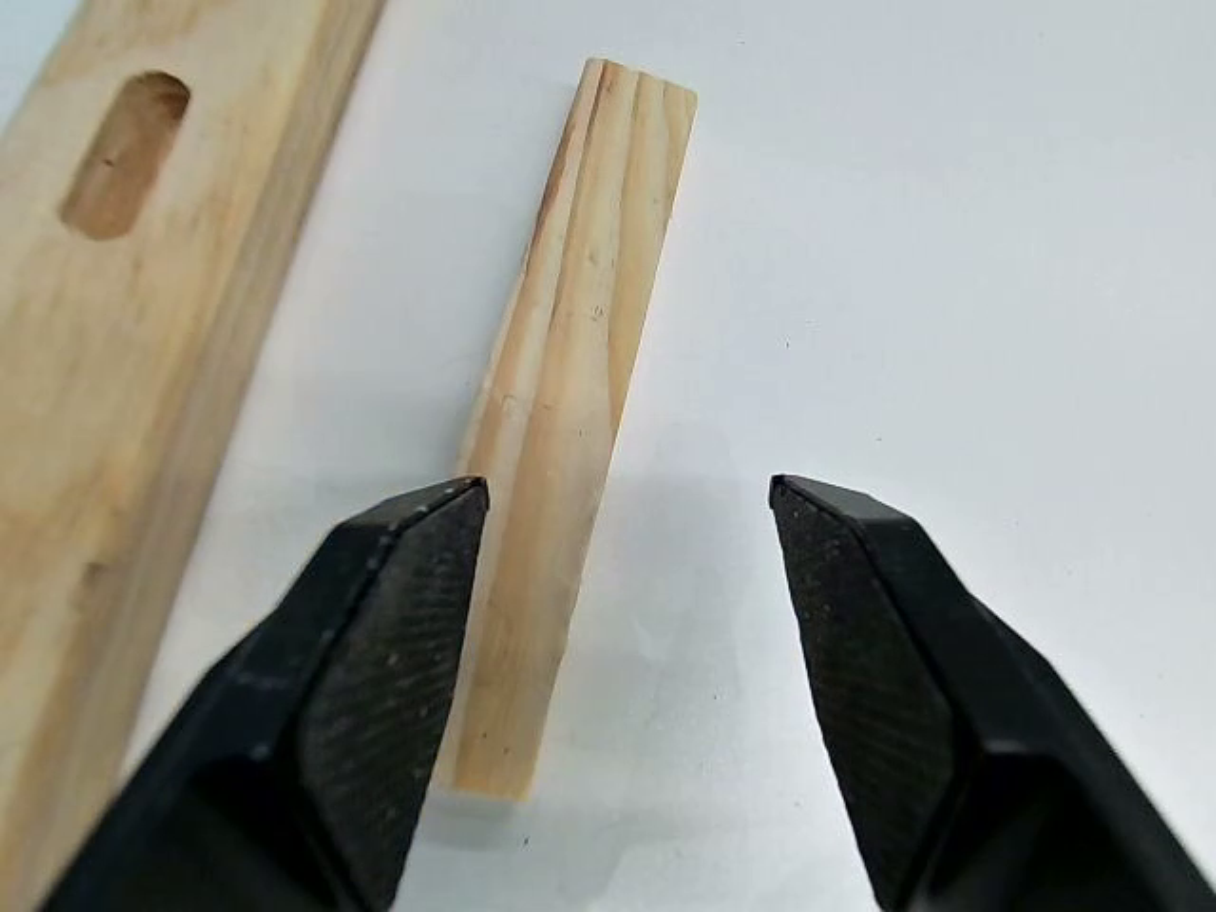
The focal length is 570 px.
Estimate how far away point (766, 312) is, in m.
0.135
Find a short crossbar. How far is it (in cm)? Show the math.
Pixel: (572, 380)
Endpoints: (453, 797), (630, 69)
Apparent size = √((630 − 453)² + (797 − 69)²) = 749 px
Actual size ≈ 15.2 cm
Distance from the camera = focal length × actual size ÷ apparent size = 570 × 15.2 ÷ 749 = 11.6 cm
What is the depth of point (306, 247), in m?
0.125
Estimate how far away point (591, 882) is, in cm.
10.5
